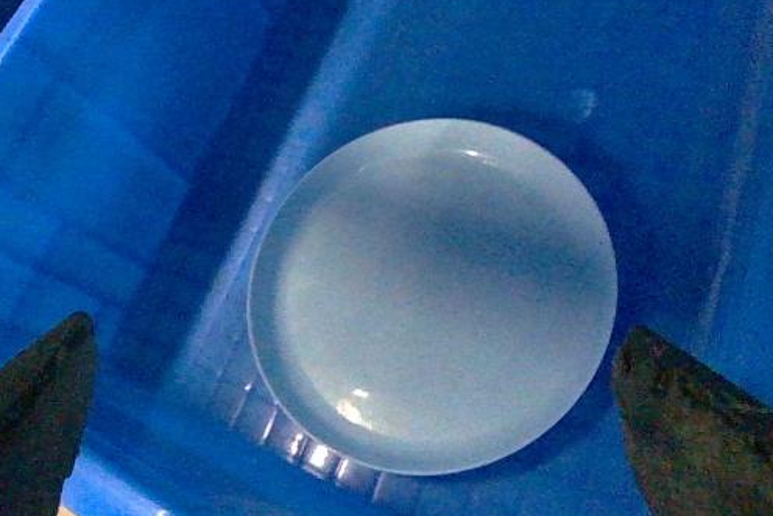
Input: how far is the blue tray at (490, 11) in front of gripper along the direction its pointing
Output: 13.4 inches
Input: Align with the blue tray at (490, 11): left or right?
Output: right
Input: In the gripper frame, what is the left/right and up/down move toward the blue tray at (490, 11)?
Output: right: 4.4 inches, then down: 1.2 inches
